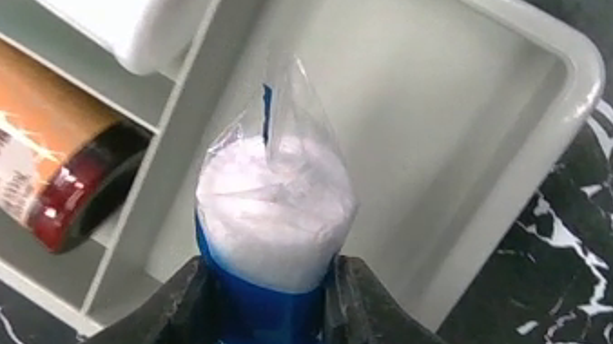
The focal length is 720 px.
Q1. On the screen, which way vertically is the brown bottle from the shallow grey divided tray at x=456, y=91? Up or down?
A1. Down.

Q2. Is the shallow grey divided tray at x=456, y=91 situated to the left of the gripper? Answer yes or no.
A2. No.

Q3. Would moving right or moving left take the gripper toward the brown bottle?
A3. Left.

